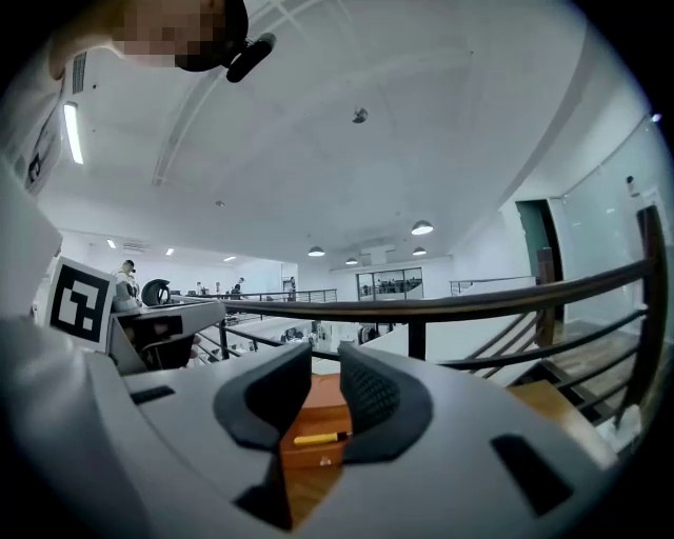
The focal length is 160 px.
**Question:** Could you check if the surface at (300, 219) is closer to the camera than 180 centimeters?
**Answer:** No

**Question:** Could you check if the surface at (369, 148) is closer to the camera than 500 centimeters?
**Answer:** Yes

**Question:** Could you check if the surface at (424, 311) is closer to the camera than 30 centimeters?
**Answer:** No

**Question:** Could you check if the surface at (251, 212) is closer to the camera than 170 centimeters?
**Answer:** No

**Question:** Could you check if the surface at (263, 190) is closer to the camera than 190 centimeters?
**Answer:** No

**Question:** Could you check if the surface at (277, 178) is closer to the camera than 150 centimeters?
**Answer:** No

